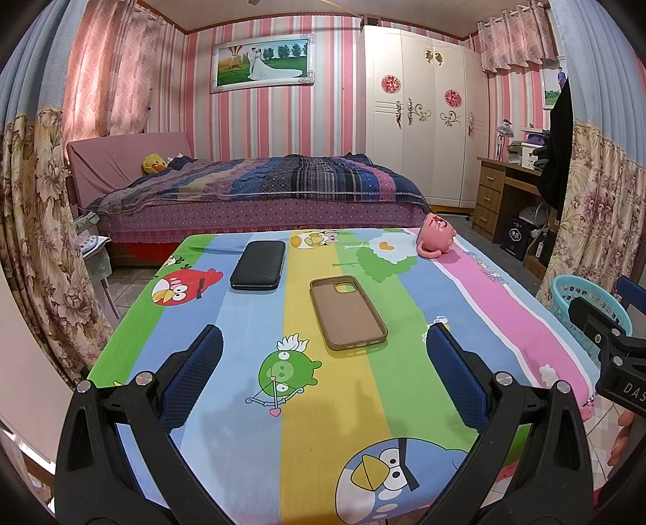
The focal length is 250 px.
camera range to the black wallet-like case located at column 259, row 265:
42 cm
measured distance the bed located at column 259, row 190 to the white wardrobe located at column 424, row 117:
210 cm
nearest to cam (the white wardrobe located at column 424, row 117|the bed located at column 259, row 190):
the bed
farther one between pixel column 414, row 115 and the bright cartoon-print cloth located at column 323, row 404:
pixel column 414, row 115
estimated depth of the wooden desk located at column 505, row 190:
166 cm
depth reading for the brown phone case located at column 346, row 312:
33 cm
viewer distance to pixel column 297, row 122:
276 cm
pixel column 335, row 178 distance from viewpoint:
122 cm
